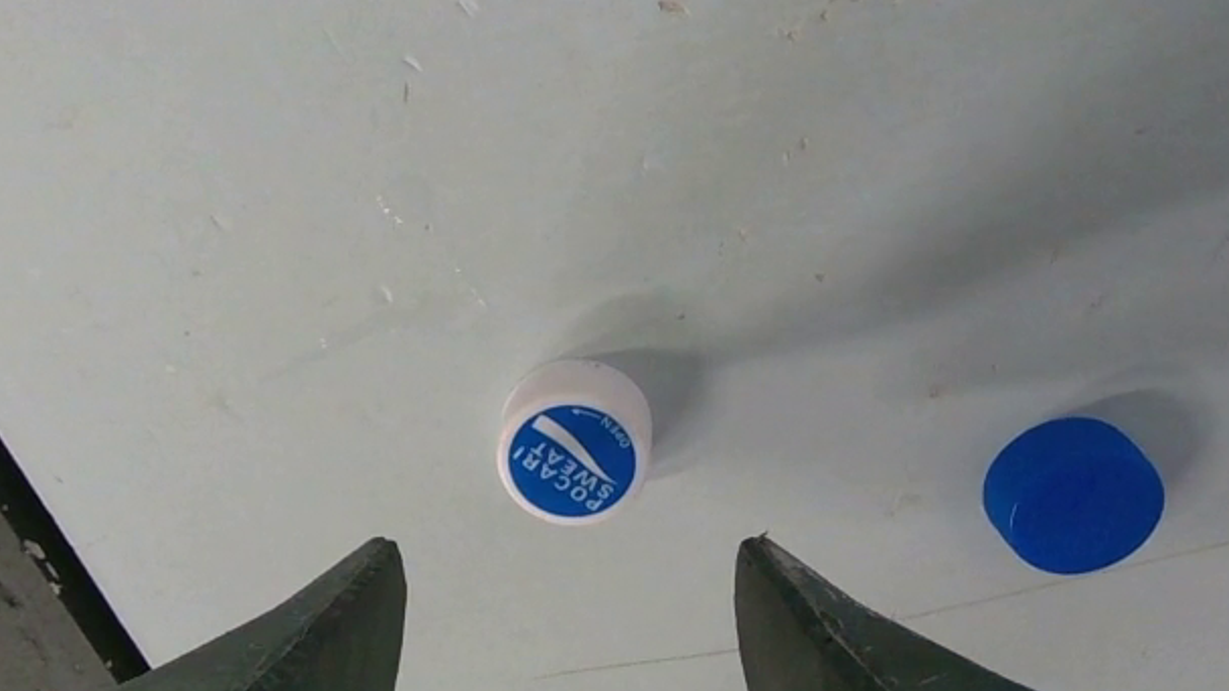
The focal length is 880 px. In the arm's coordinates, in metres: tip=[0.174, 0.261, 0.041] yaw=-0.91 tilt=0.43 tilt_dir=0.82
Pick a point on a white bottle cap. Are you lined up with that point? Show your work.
White bottle cap: pixel (578, 414)
Spot straight below the gripper: (575, 492)
Error right in the picture ≈ 0.001 m
Error up in the picture ≈ 0.017 m
Picture right, in the arm's axes = (cos(yaw), sin(yaw)) = (cos(-0.91), sin(-0.91)) = (0.614, -0.790)
Picture up, in the arm's axes = (-sin(yaw), cos(yaw)) = (0.790, 0.614)
Move = error right × picture right + error up × picture up = 0.001 × (0.614, -0.790) + 0.017 × (0.790, 0.614) = (0.014, 0.010) m
Goal = tip + move = (0.174, 0.261) + (0.014, 0.010) = (0.188, 0.271) m
Distance to move = √(0.014² + 0.010²) = 0.017 m
Lined up (within 0.02 m)? 0.017 < 0.02, so yes
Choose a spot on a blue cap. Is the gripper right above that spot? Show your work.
Blue cap: pixel (1072, 497)
Spot straight below the gripper: (575, 492)
Error right in the picture ≈ 0.097 m
Error up in the picture ≈ -0.003 m
Picture right, in the arm's axes = (cos(yaw), sin(yaw)) = (cos(-0.91), sin(-0.91)) = (0.614, -0.790)
Picture up, in the arm's axes = (-sin(yaw), cos(yaw)) = (0.790, 0.614)
Move = error right × picture right + error up × picture up = 0.097 × (0.614, -0.790) + (-0.003) × (0.790, 0.614) = (0.057, -0.078) m
Goal = tip + move = (0.174, 0.261) + (0.057, -0.078) = (0.231, 0.183) m
Distance to move = √(0.057² + (-0.078)²) = 0.097 m
Lined up (within 0.02 m)? 0.097 ≥ 0.02, so no
